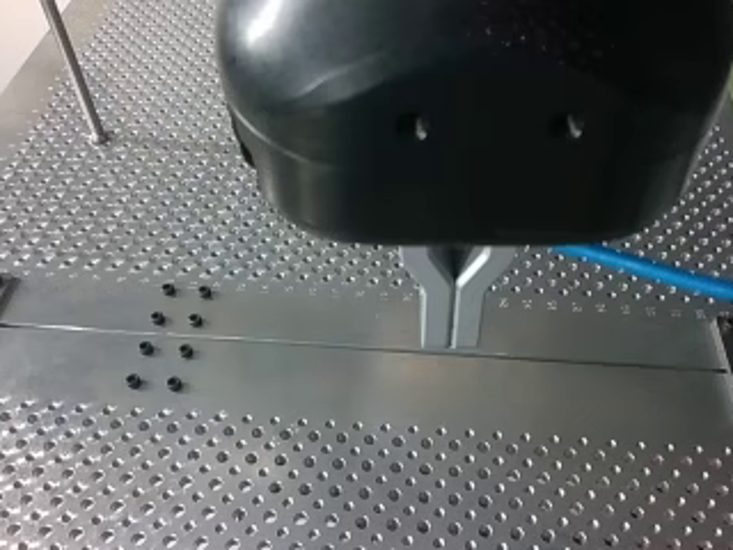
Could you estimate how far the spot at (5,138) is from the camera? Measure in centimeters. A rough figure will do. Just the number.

72

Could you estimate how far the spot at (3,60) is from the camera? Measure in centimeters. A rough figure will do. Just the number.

179

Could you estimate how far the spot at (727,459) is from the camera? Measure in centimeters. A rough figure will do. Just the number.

47

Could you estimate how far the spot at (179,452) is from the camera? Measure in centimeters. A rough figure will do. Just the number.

48

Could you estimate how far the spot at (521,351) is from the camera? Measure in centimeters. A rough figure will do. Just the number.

54

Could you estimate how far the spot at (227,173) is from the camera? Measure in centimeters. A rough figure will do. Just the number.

69

